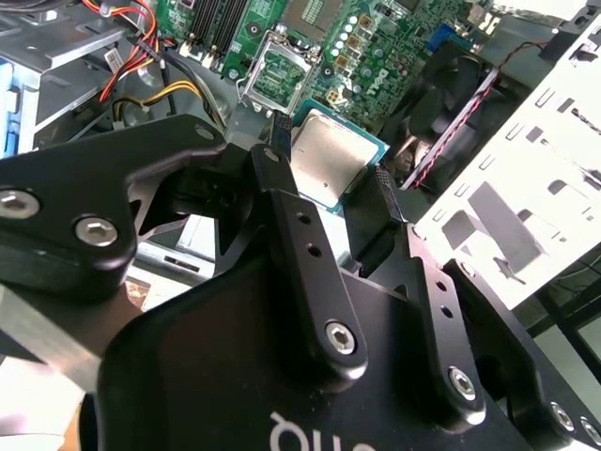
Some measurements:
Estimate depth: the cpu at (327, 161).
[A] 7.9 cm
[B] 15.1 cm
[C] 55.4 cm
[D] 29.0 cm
[B] 15.1 cm
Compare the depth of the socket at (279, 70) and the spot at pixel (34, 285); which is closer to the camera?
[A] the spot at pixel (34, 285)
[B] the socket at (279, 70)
[A] the spot at pixel (34, 285)
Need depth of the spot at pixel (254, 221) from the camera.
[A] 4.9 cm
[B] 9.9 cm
[B] 9.9 cm
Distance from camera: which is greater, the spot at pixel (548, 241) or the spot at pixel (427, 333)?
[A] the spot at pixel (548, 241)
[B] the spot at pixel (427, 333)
[A] the spot at pixel (548, 241)
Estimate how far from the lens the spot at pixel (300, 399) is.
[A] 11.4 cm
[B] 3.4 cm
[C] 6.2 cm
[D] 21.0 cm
[C] 6.2 cm
